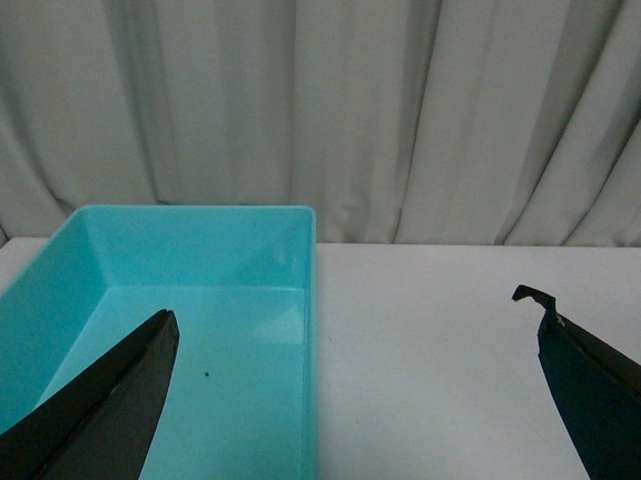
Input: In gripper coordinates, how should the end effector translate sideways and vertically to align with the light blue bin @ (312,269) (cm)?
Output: You'd move 0.6 centimeters to the left and 15.8 centimeters down.
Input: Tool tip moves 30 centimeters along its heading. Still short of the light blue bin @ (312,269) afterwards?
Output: No
